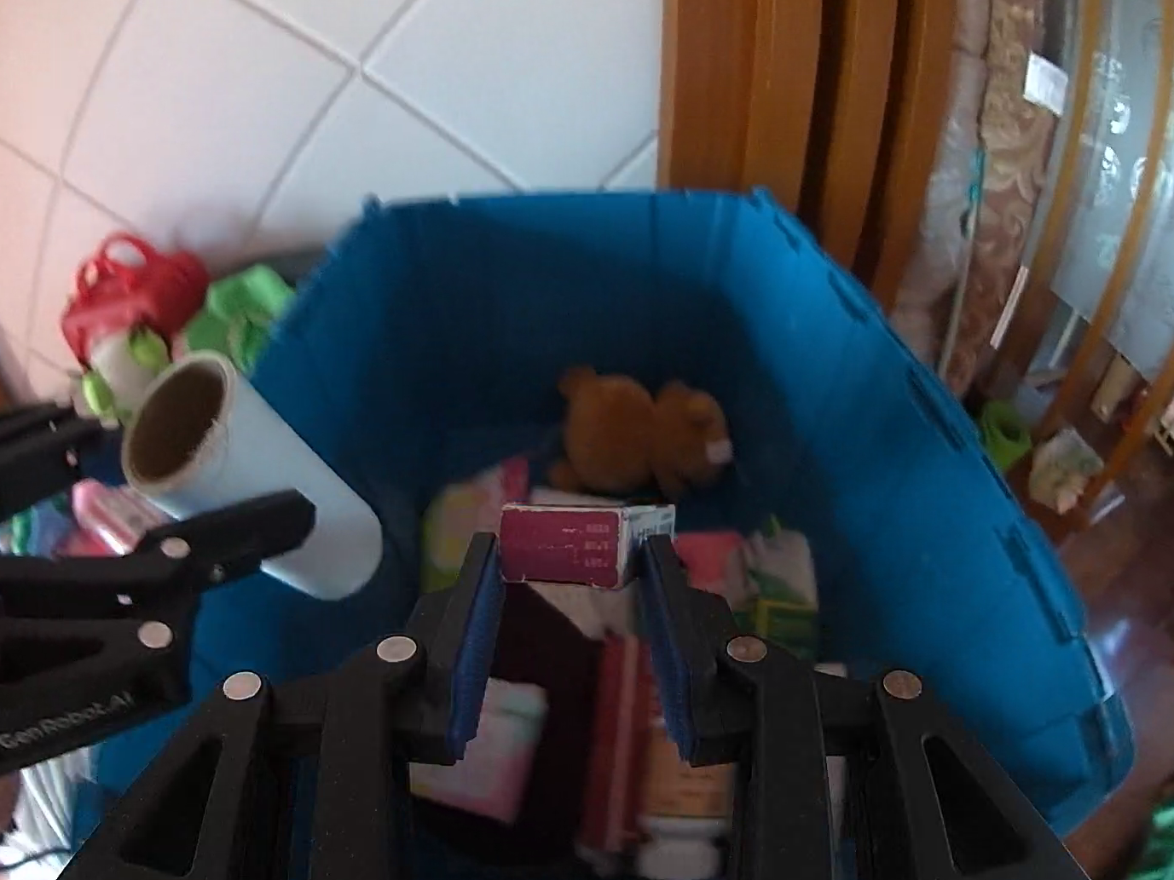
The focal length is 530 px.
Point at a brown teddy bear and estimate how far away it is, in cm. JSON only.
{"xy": [627, 439], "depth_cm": 52.3}
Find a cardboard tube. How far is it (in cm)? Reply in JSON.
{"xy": [205, 408], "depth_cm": 12.9}
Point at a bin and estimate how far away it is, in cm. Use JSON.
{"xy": [419, 358], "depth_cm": 54.4}
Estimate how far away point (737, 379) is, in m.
0.51
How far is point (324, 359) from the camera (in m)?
0.33
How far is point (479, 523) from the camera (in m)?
0.48
